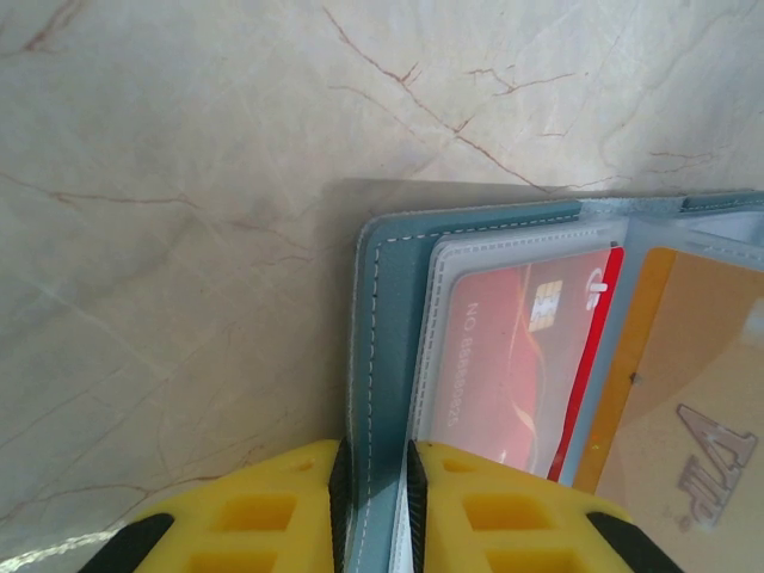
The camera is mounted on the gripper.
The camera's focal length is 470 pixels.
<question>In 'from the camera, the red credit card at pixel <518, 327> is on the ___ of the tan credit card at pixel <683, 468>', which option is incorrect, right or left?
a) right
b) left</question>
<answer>a</answer>
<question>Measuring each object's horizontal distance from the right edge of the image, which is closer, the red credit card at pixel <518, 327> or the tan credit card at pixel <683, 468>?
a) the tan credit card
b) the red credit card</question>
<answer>a</answer>
